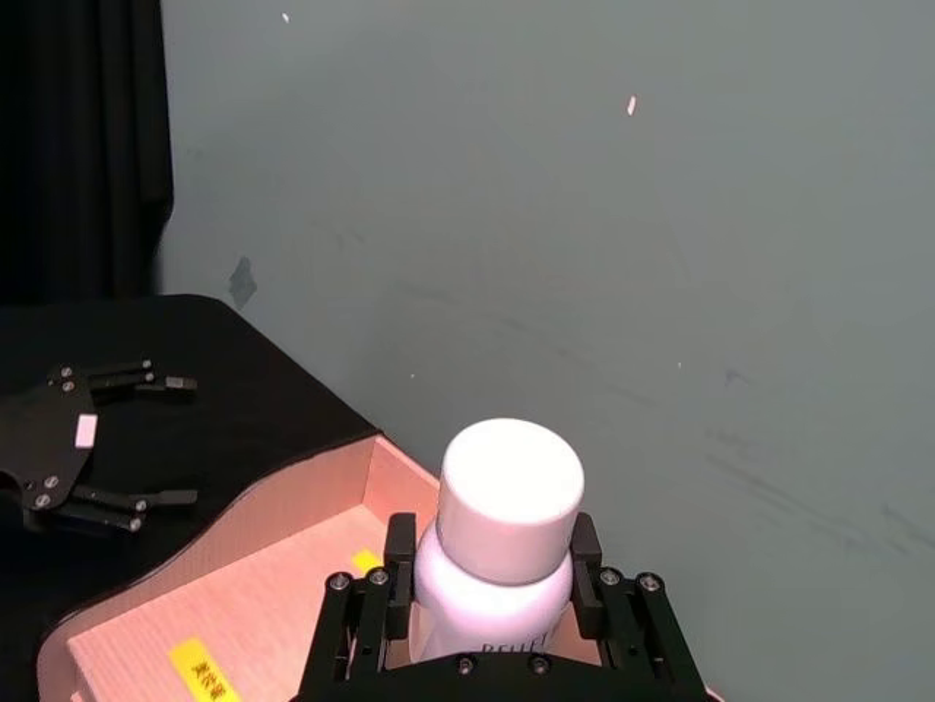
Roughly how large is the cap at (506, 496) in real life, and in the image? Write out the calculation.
Real size ≈ 3.9 cm
Edge pixels: (486, 580), (526, 421)
Apparent size = √((526 − 486)² + (580 − 421)²) = 164 px
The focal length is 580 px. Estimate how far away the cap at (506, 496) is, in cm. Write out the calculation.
Depth = focal length × real size / apparent size = 580 × 3.9 / 164 = 13.8 cm
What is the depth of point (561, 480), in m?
0.14
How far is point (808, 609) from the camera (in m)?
0.36
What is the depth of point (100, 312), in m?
0.71
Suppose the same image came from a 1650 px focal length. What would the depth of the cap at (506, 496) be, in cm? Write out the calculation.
Depth = focal length × real size / apparent size = 1650 × 3.9 / 164 = 39.2 cm
